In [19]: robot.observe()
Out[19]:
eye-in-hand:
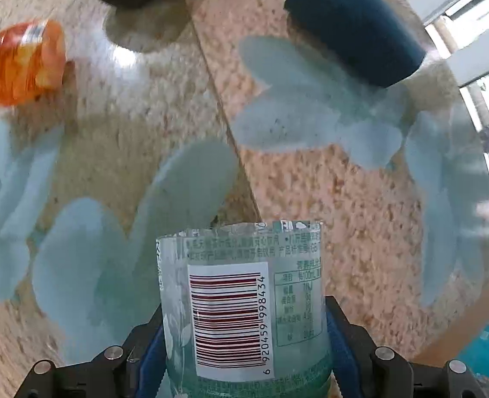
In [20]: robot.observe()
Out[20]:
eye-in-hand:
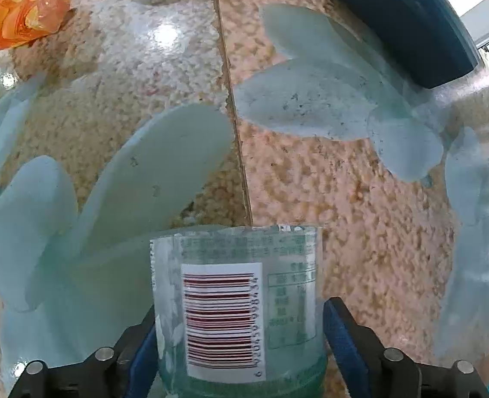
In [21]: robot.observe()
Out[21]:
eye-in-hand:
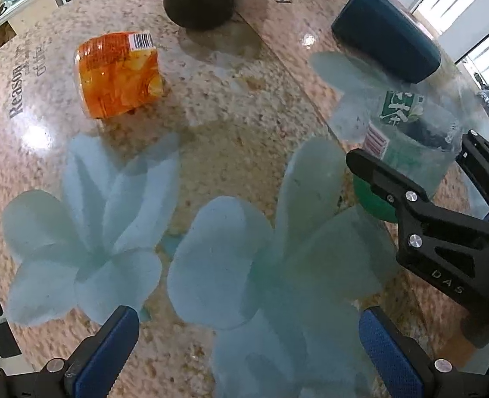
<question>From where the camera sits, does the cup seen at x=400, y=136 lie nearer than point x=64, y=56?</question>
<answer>yes</answer>
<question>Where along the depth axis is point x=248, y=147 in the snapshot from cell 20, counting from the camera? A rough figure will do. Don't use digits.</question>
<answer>one hundred thirty-two millimetres</answer>
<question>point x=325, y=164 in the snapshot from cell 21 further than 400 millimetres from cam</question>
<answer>no</answer>
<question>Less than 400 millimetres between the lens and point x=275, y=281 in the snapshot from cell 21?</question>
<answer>yes</answer>
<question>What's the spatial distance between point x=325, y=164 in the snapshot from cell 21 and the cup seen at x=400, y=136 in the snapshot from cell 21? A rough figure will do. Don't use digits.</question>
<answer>seventy-five millimetres</answer>
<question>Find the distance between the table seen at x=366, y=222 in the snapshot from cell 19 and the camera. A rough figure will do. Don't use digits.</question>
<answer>one hundred eighty-seven millimetres</answer>
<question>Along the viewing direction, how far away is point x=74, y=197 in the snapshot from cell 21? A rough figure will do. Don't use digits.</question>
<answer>one hundred seventy-three millimetres</answer>
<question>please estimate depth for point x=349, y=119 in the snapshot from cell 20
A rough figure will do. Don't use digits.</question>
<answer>one hundred forty-three millimetres</answer>
